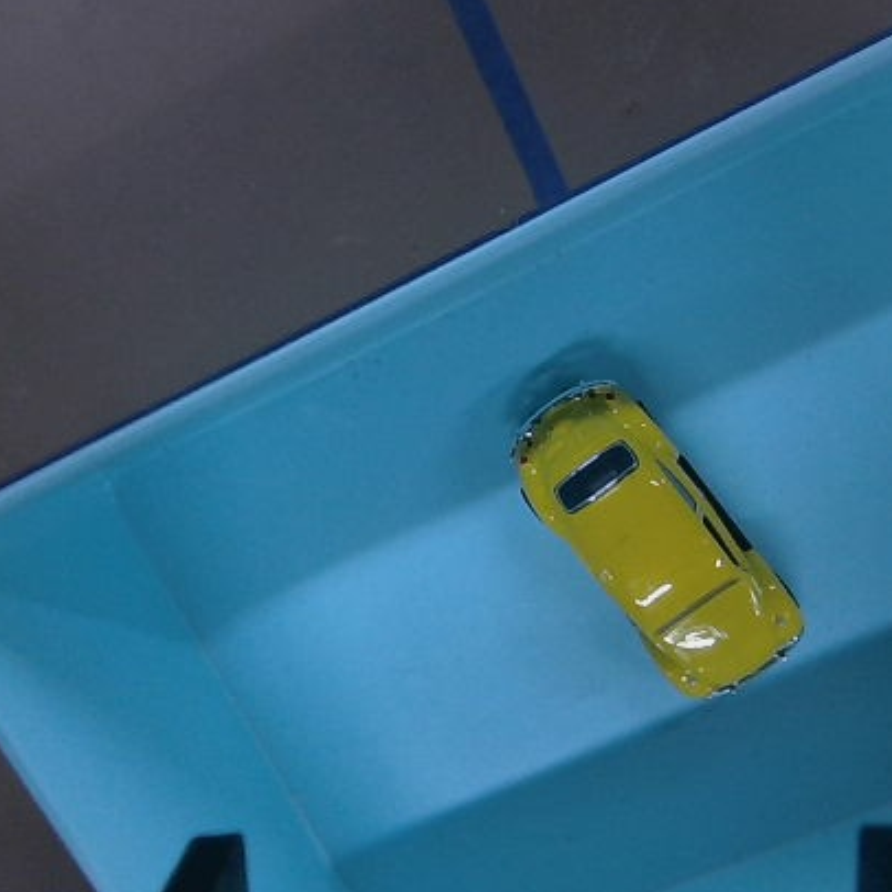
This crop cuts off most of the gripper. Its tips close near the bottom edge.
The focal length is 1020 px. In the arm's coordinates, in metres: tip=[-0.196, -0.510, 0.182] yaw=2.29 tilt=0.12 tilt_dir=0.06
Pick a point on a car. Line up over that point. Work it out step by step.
Car: at (609, 484)
Going straight down, the gripper lands at: (548, 558)
Offset right in the image: about 0.018 m
Offset up in the image: about 0.032 m
Image right, in the arm's axes = (cos(yaw), sin(yaw)) = (cos(2.29), sin(2.29)) = (-0.659, 0.752)
Image up, in the arm's axes = (-sin(yaw), cos(yaw)) = (-0.752, -0.659)
Move = offset right * image right + offset up * image up = 0.018 * (-0.659, 0.752) + 0.032 * (-0.752, -0.659) = (-0.036, -0.008) m
Goal = tip + move = (-0.196, -0.510) + (-0.036, -0.008) = (-0.232, -0.518) m
Length of the move = sqrt((-0.036)^2 + (-0.008)^2) = 0.037 m
Lined up before the move (within 0.02 m)? 0.037 >= 0.02, so no
